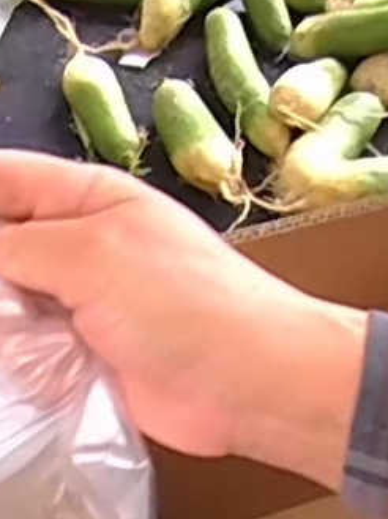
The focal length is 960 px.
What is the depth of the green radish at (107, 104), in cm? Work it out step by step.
Endpoints: (79, 51), (128, 171)
Actual span ≈ 14.4 cm
Apparent span = √((128 - 79)² + (171 - 51)²) = 130 px
Distance = focal length × actual span / apparent span = 960 × 14.4 / 130 = 106.3 cm
